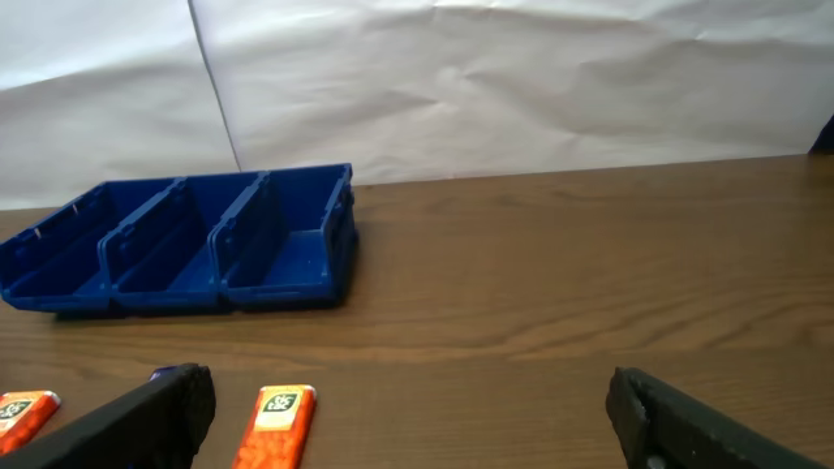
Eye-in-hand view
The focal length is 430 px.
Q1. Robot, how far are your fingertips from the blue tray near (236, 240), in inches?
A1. about 13.0 in

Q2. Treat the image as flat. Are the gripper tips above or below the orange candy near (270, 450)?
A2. above

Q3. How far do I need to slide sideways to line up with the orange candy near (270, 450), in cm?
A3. left: 8.8 cm

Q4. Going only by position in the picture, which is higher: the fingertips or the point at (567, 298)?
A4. the point at (567, 298)

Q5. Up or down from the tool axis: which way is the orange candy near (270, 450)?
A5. down

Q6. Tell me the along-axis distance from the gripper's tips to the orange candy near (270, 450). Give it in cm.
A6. about 8.8 cm

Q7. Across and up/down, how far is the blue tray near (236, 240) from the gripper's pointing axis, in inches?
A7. left: 6.6 in, then down: 4.4 in

